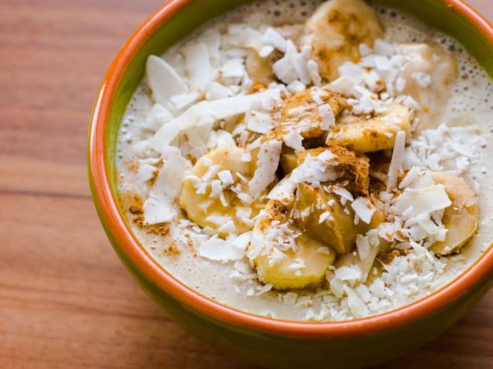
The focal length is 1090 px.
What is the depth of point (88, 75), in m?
0.397
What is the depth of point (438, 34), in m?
0.359
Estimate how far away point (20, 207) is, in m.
0.371
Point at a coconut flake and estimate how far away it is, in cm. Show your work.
Pixel: (208, 111)
Endpoints: (148, 141), (280, 88)
Size in the image = √((280 − 148)² + (141 − 88)²) = 142 px
Real size ≈ 4.4 cm
Distance = focal length × real size ÷ size in the image = 1090 × 4.4 ÷ 142 = 33.8 cm
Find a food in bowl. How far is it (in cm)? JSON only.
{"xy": [316, 157], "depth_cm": 31.2}
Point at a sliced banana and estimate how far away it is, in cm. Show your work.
Pixel: (340, 32)
Endpoints: (318, 71), (363, 1)
Size in the image = √((363 − 318)² + (71 − 1)²) = 83 px
Real size ≈ 2.7 cm
Distance = focal length × real size ÷ size in the image = 1090 × 2.7 ÷ 83 = 35.5 cm
